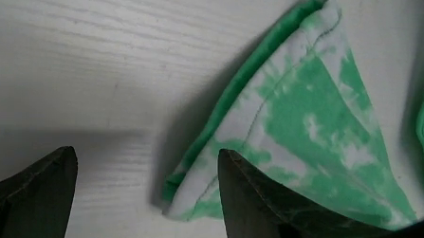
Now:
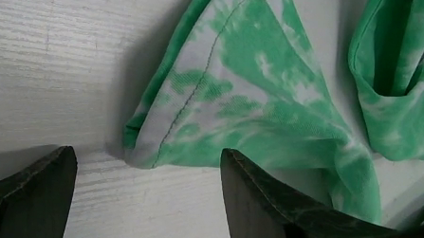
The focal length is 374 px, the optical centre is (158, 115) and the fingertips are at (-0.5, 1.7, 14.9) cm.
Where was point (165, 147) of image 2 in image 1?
[201, 204]
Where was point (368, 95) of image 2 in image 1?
out of view
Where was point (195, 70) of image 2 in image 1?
[235, 140]
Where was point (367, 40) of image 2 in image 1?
out of view
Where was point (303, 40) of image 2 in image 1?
[361, 99]
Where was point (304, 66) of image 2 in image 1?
[358, 127]
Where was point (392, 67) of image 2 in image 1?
out of view
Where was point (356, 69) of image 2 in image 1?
out of view
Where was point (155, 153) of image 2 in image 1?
[191, 208]
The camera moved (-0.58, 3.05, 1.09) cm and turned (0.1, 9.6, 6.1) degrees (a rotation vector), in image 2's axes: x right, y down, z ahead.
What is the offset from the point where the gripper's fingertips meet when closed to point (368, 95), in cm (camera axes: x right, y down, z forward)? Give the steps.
Match in image 1: out of view, so can't triangulate
Depth by eye: about 28.2 cm
Right of the camera: about 16.0 cm
Down from the camera: about -1.5 cm
From the fingertips = (right, down, depth) - fingertips = (16.0, -1.5, 28.2) - (-0.5, 1.7, 14.9) = (16.5, -3.2, 13.3) cm
Between the fingers? no
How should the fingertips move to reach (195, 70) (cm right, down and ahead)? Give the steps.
Match in image 1: (235, 140)
Lens distortion: small
Corrected for the turn = (235, 140) rotated by (-0.1, -9.6, -6.1) degrees = (174, 135)
Parallax in y = 135 - 70 = 65 px
Pixels from centre = 135 - 115 = 20 px
Depth = (focal length * move down - pixels from centre * move ahead) / parallax = (374 * 3.05 - 20 * 1.09) / 65 = (1140.7 - 21.8) / 65 = 1118.9 / 65 = 17.2 cm
Right of the camera = (x - centre x) * depth / focal length = (195 - 158) * 17.2 / 374 = 1.7 cm
Down from the camera = (y - centre y) * depth / focal length = (70 - 115) * 17.2 / 374 = -2.1 cm
From the fingertips = (right, down, depth) - fingertips = (1.7, -2.1, 17.2) - (-0.5, 1.7, 14.9) = (2.2, -3.8, 2.3) cm
Between the fingers? no
